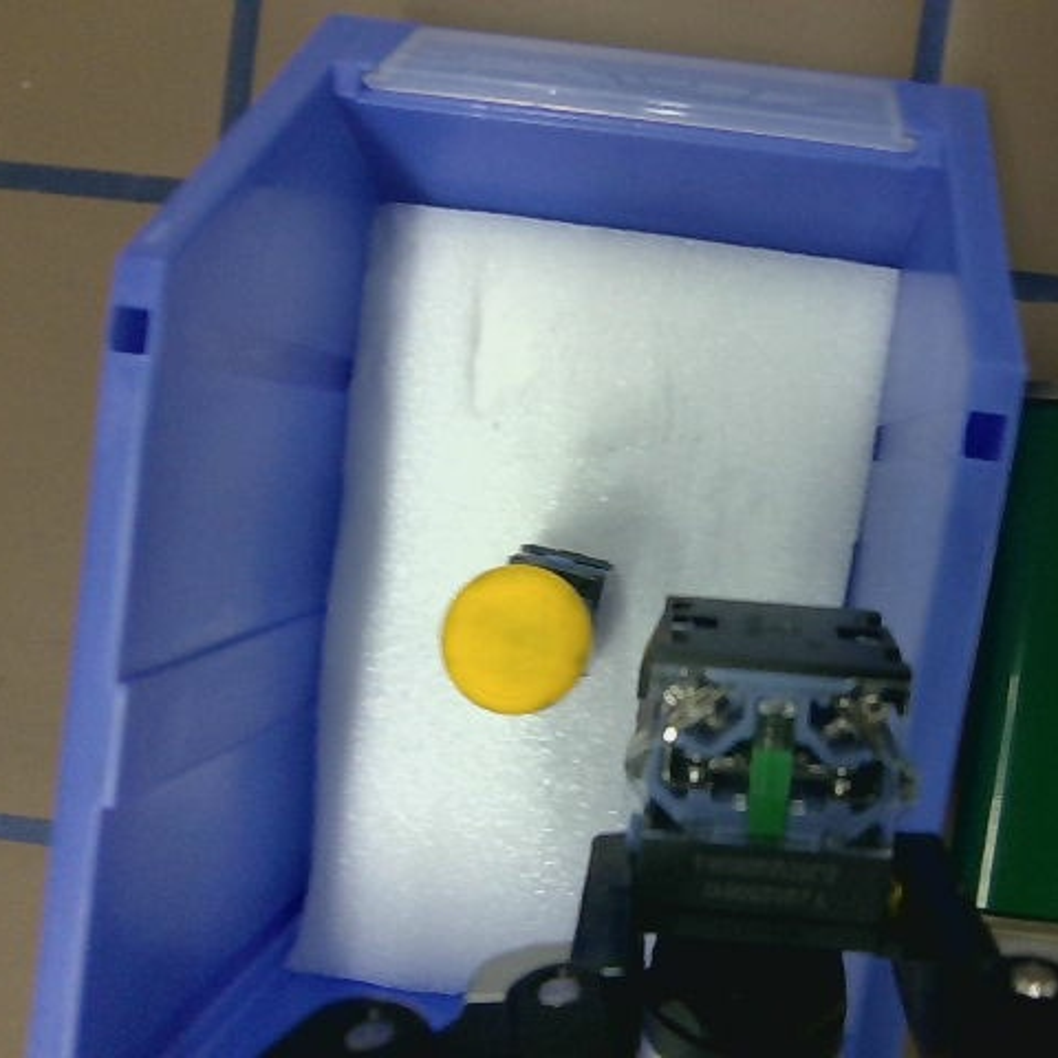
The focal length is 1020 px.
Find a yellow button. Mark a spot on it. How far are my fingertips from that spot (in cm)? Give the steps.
Where the fingertips would meet: pixel (764, 899), depth: about 16.0 cm
Yellow button: pixel (514, 640), depth: about 25.6 cm
Ahead = object depth - fingertip depth = 25.6 - 16.0 = 9.6 cm
Right of the fingertips: about -5.5 cm
Down from the fingertips: about -3.1 cm
Total distance = sqrt(ahead^2 + right^2 + down^2) = sqrt(9.6^2 + (-5.5)^2 + (-3.1)^2) = 11.5 cm
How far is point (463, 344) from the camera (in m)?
0.33
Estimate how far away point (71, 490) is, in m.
0.37
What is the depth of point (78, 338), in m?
0.37
